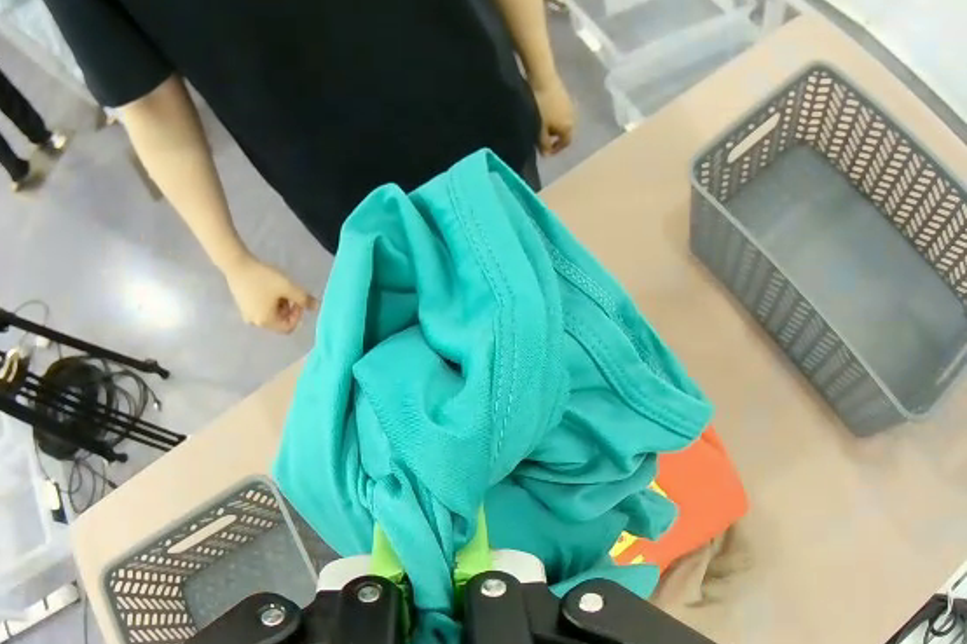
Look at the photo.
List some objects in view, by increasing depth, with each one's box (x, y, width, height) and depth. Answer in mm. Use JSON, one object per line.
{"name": "orange cloth", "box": [611, 428, 138, 144], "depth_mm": 435}
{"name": "gray plastic basket", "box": [691, 66, 276, 370], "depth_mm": 550}
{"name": "clear plastic bin", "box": [606, 16, 152, 113], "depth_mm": 1567}

